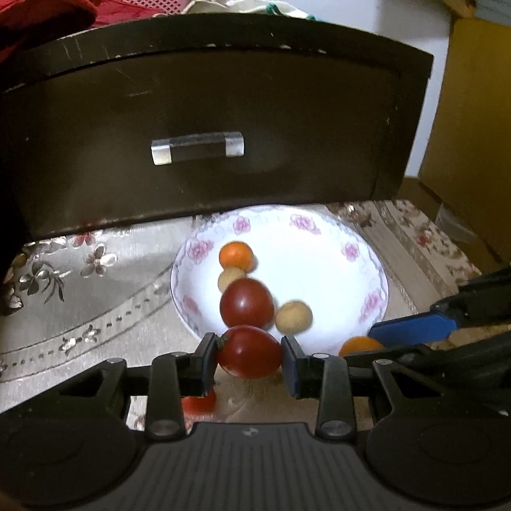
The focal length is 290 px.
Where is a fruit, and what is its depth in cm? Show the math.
Position in the image: (235, 254)
Edges: (219, 252), (253, 258)
Size in the image = √((253 − 219)² + (258 − 252)²) = 35 px
Actual size ≈ 3.0 cm
Distance from the camera = focal length × actual size ÷ size in the image = 290 × 3.0 ÷ 35 = 24.9 cm
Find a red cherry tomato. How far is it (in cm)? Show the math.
Position in the image: (250, 353)
Edges: (246, 378), (254, 326)
Size in the image = √((254 − 246)² + (378 − 326)²) = 53 px
Actual size ≈ 2.6 cm
Distance from the camera = focal length × actual size ÷ size in the image = 290 × 2.6 ÷ 53 = 14.2 cm
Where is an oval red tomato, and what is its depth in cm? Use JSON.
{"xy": [193, 405], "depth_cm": 17.1}
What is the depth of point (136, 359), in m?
0.21
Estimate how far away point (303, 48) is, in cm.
21.1
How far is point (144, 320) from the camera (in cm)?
23.5
